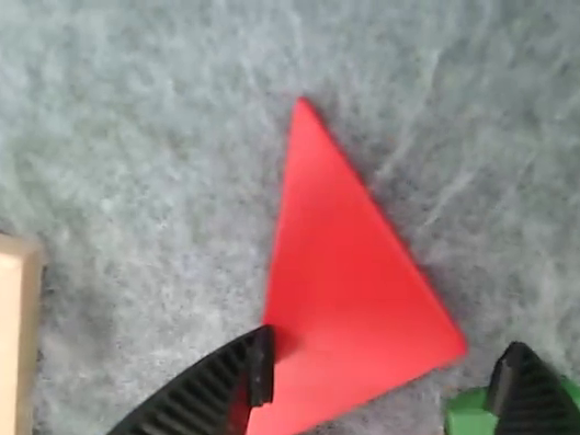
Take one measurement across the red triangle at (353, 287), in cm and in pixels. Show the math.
Actual size ≈ 3.8 cm
Edges: (269, 276), (440, 300)
Size in the image = √((440 − 269)² + (300 − 276)²) = 173 px
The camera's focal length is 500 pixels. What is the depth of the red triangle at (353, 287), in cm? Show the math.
Distance = focal length × actual size ÷ size in the image = 500 × 3.8 ÷ 173 = 11.0 cm
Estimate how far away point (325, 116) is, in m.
0.103
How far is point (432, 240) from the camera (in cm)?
11.3
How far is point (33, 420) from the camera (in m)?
0.140
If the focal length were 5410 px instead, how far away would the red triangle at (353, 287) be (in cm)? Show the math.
Distance = focal length × actual size ÷ size in the image = 5410 × 3.8 ÷ 173 = 118.8 cm
